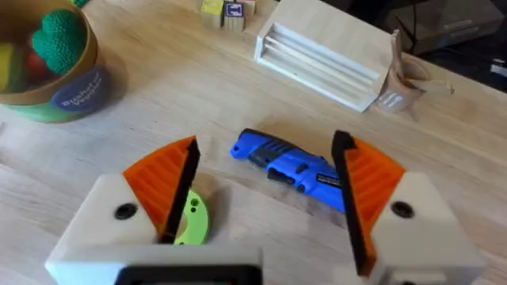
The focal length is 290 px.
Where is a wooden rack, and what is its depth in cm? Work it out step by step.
Location: (322, 51)
Endpoints: (268, 20), (386, 78)
Size in the image = √((386 - 268)² + (78 - 20)²) = 131 px
Real size ≈ 19.5 cm
Distance from the camera = focal length × real size / size in the image = 290 × 19.5 / 131 = 43.2 cm
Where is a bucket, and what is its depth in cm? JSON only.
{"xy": [47, 75], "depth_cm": 32.9}
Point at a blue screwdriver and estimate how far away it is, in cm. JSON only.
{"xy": [293, 165], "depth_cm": 36.0}
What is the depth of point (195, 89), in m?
0.441
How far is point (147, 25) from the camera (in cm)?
48.6
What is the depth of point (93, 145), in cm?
38.6
